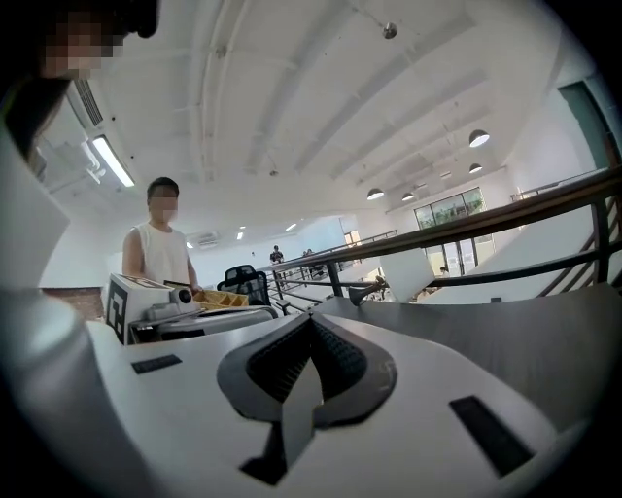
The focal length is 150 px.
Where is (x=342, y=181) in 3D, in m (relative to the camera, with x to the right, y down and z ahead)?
(1.088, -2.292, 5.048)

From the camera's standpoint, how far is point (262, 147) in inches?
106.92

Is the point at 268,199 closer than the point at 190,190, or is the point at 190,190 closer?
the point at 190,190

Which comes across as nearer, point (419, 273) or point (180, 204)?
point (419, 273)

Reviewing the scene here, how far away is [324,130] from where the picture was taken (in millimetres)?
2860

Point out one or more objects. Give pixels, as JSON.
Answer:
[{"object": "packet", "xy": [296, 413]}]

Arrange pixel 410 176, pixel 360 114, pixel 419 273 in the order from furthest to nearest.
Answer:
pixel 410 176
pixel 360 114
pixel 419 273

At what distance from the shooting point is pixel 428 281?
461 millimetres

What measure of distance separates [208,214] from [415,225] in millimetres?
7670

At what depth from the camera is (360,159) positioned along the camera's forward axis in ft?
12.725

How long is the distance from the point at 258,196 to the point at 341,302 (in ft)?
11.847

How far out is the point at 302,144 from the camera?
124.05 inches

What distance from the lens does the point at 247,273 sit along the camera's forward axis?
1.366 metres

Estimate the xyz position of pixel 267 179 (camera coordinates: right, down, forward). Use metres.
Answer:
(-1.216, -1.769, 3.722)

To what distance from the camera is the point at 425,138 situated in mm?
3048

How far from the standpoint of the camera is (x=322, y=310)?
0.708 m

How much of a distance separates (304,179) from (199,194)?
291.0 cm

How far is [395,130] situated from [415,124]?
56.4 centimetres
